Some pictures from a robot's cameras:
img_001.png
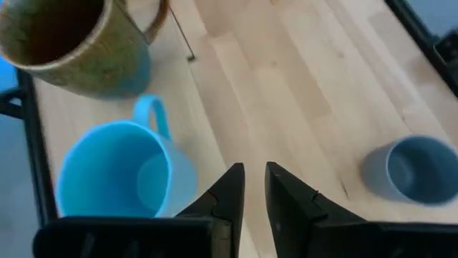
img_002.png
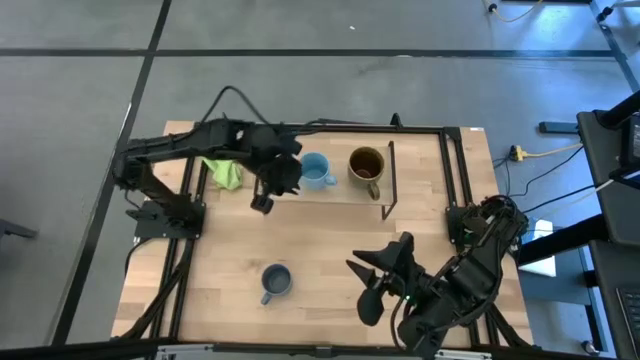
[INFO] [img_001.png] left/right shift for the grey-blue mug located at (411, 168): Right: 26.4cm
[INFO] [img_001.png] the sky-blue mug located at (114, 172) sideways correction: Left: 12.2cm
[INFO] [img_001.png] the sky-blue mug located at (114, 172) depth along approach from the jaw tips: 9.7cm
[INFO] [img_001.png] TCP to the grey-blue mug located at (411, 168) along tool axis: 21.3cm
